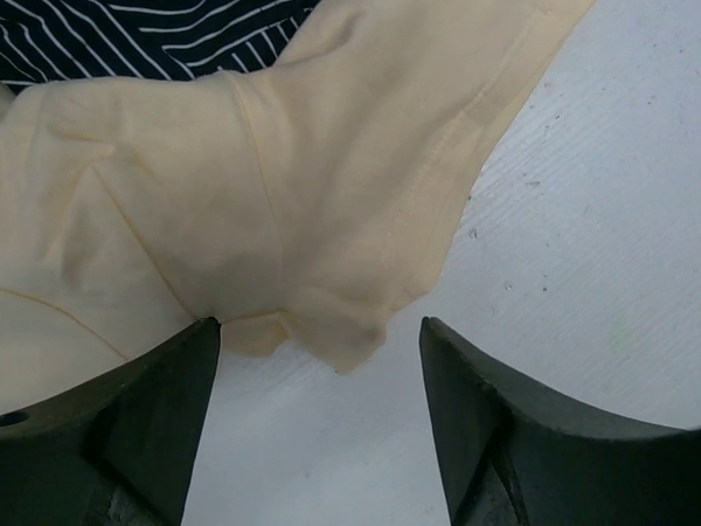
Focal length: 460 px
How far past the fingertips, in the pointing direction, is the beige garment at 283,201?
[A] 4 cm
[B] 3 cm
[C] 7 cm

B

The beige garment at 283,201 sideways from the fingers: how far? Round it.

Left 1 cm.

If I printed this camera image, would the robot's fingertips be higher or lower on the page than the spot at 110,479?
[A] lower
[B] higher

B

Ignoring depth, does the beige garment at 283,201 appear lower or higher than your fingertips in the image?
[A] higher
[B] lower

A

